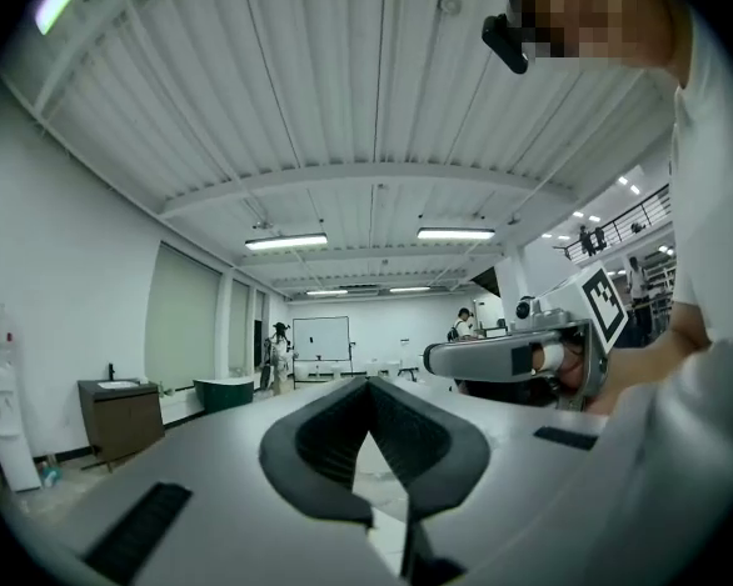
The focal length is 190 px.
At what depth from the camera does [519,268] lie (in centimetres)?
308.2

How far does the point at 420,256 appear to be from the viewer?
3.603 metres

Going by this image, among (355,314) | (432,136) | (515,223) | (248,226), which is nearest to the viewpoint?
(432,136)

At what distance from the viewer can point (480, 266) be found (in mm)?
4298

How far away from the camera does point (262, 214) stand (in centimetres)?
225.1

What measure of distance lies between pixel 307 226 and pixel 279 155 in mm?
1298

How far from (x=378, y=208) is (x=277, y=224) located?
1.519 metres

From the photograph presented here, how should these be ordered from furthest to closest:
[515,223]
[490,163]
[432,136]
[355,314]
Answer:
[355,314], [515,223], [490,163], [432,136]

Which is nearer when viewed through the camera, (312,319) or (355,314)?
(312,319)

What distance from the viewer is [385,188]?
6.699 ft

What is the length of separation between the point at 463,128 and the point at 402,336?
411.3 cm

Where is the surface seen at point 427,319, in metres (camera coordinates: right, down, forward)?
(1.509, 0.661, 4.554)

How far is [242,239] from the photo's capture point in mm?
2846

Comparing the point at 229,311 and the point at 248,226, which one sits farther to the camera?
the point at 229,311

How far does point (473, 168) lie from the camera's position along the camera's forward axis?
5.450ft

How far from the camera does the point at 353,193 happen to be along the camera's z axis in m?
2.105

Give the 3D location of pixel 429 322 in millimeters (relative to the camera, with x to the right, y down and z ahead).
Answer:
(1570, 755, 4538)

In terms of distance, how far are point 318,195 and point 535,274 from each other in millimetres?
4060

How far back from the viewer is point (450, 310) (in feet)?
15.113

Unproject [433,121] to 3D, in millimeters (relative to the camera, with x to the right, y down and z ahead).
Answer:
(568, -1446, 1196)

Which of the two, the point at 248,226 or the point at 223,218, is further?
the point at 248,226

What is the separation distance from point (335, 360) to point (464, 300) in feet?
11.693

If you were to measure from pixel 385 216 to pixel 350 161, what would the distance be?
1.099 metres
